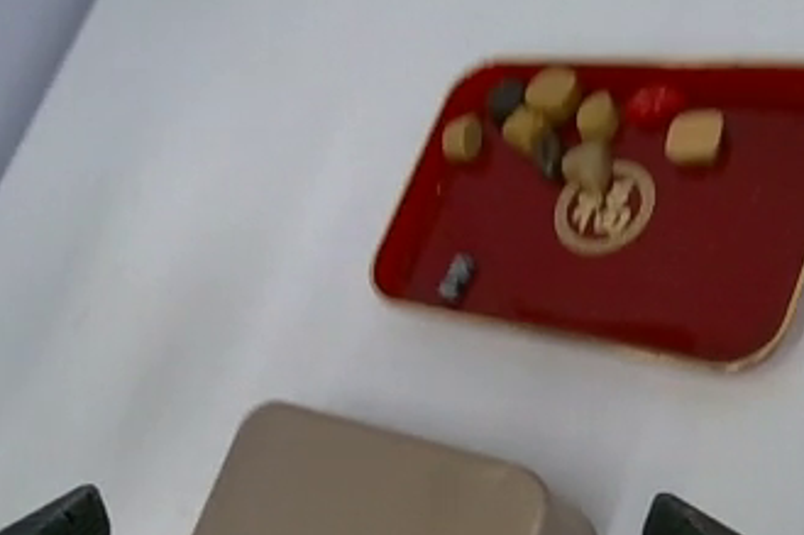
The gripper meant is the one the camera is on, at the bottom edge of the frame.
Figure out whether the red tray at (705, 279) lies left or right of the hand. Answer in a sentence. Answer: With respect to the fingers, the red tray is located on the right.
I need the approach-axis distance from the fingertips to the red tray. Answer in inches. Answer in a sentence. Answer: The approach-axis offset between the TCP and the red tray is 10.3 in.
